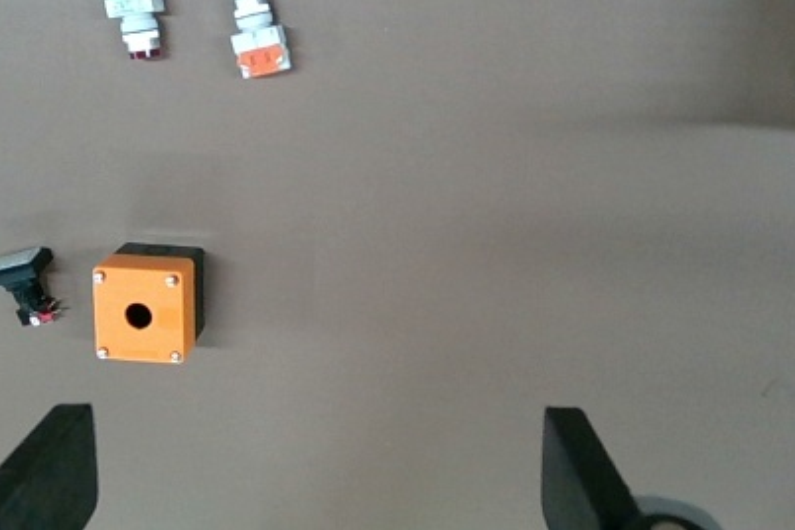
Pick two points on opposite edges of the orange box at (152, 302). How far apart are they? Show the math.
True span ≈ 8.2 cm
Opposite edges: (95, 302), (202, 302)
Apparent span = 202 - 95 = 107 px
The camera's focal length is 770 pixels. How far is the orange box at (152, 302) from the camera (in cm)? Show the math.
Depth = focal length * true span / apparent span = 770 * 8.2 / 107 = 59.0 cm
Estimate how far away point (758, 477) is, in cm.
65.8
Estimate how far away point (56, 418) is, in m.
0.140
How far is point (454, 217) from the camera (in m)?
0.628
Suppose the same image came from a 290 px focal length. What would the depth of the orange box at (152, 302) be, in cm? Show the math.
Depth = focal length * true span / apparent span = 290 * 8.2 / 107 = 22.2 cm
